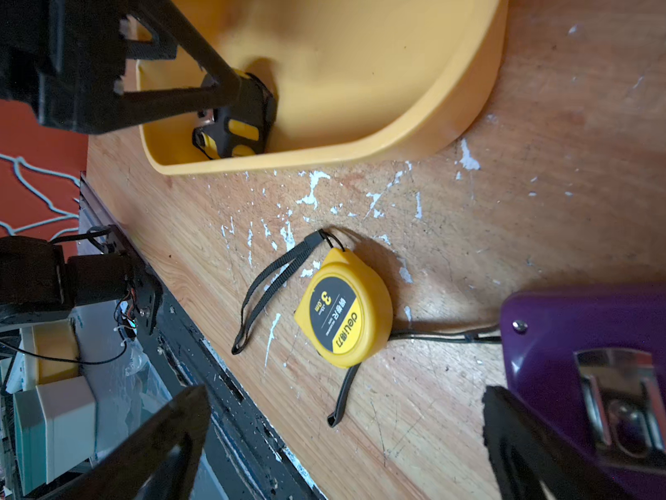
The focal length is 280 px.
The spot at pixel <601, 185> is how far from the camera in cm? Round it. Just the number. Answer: 10
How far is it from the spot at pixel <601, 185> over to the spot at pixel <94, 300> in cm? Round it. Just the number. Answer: 51
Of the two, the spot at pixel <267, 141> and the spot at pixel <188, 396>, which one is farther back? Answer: spot at pixel <267, 141>
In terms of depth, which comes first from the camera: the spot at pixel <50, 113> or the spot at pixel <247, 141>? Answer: spot at pixel <50, 113>
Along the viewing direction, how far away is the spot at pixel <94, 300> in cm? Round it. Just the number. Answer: 39
